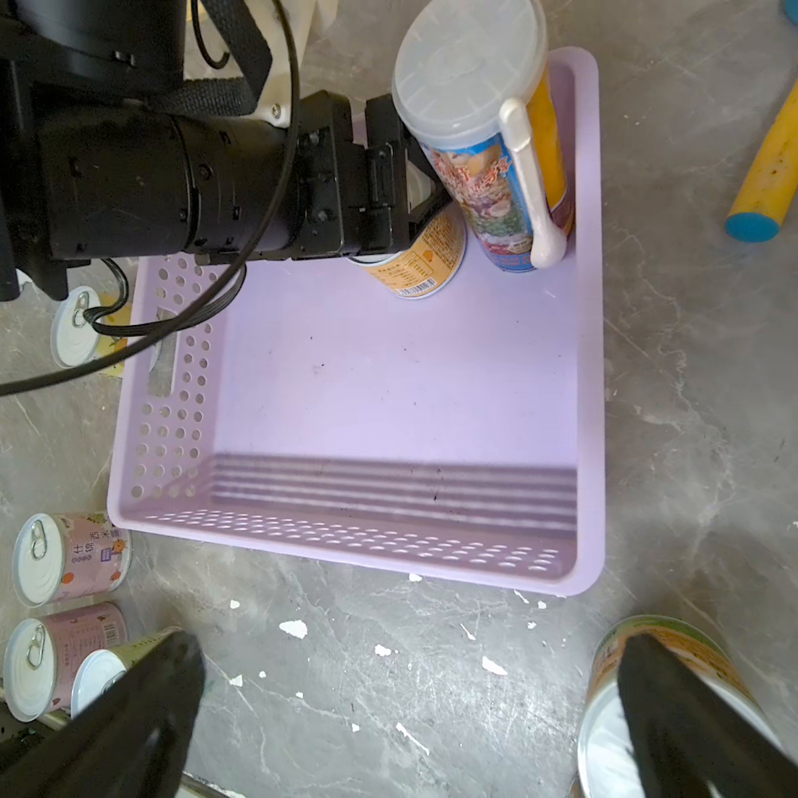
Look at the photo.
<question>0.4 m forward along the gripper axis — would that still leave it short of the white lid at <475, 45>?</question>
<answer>no</answer>
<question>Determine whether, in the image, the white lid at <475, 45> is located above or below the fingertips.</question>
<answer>In the image, the white lid at <475, 45> is above the fingertips.</answer>
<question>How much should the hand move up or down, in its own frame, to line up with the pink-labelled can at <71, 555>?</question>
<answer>It's 0.199 m down in the gripper's frame.</answer>
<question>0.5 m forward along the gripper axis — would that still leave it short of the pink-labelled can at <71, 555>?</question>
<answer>no</answer>
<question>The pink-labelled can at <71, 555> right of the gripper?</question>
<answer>no</answer>
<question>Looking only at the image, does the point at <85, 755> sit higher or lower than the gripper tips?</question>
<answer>The point at <85, 755> is lower in the image.</answer>
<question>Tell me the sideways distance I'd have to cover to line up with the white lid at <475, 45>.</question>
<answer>It's 0.030 m to the right.</answer>
